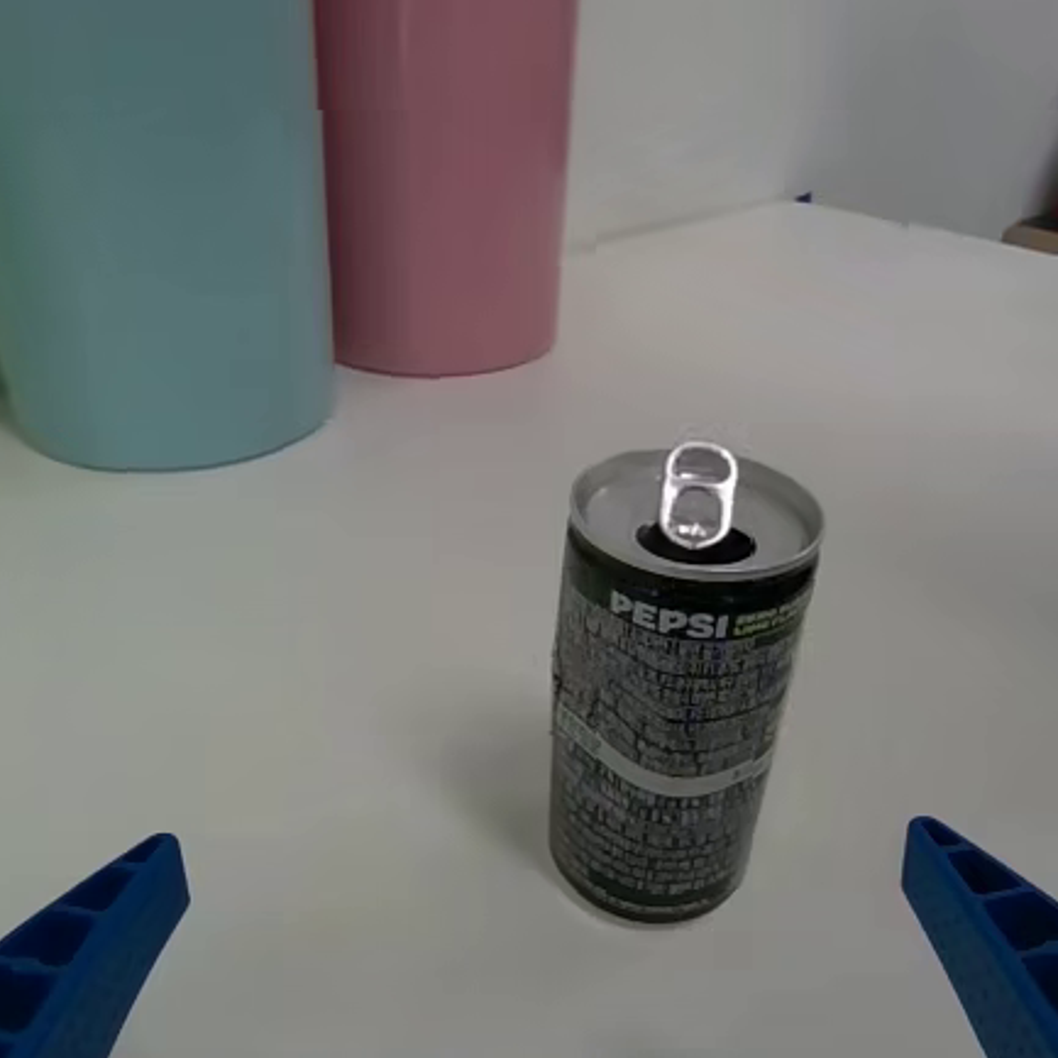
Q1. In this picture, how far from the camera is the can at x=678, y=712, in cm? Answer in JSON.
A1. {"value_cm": 19.3}

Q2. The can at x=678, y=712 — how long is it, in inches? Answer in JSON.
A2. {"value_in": 4.5}

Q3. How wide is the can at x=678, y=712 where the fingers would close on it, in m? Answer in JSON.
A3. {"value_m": 0.051}

